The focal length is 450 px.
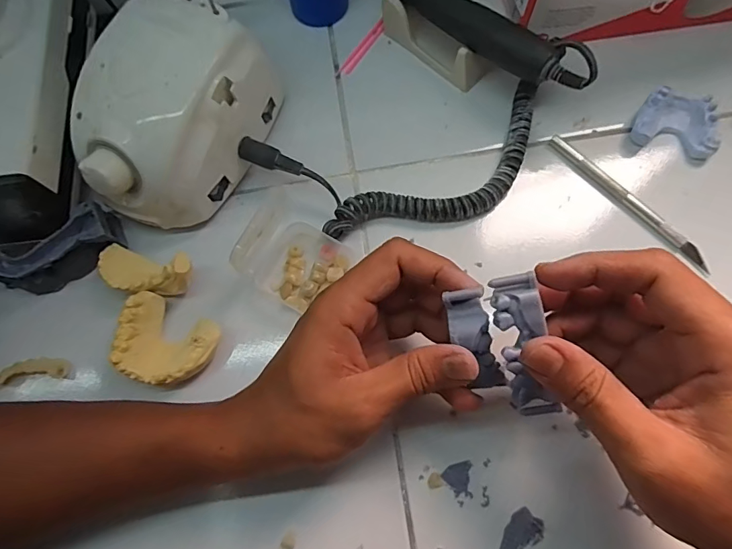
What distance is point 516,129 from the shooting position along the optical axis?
0.330m

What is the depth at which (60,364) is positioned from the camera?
11.72 inches

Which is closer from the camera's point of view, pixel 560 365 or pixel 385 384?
pixel 560 365

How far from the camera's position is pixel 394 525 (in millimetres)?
270

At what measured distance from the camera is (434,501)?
27.3 cm

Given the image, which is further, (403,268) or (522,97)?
(522,97)

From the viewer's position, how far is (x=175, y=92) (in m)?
0.275

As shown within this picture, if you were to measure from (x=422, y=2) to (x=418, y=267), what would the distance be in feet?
0.759

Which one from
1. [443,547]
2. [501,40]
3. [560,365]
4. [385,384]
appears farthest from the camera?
[501,40]

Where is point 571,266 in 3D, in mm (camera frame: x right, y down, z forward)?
(94, -4, 207)

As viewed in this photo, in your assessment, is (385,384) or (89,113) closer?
(385,384)

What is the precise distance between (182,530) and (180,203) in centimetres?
20.5

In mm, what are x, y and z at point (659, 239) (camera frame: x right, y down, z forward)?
(204, -24, 312)

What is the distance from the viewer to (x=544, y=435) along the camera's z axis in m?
0.279

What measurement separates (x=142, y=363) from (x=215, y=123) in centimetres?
16.0

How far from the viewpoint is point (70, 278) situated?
313 mm

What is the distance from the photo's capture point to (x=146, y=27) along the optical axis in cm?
27.8

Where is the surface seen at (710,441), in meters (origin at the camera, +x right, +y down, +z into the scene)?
(0.133, 0.064, 0.173)

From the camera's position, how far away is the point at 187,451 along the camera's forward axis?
0.757ft

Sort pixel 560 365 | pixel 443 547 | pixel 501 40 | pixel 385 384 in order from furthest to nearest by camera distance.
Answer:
pixel 501 40 → pixel 443 547 → pixel 385 384 → pixel 560 365

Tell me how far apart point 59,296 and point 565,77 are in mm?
380

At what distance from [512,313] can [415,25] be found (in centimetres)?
26.2

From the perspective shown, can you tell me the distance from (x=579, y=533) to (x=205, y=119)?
33.9cm
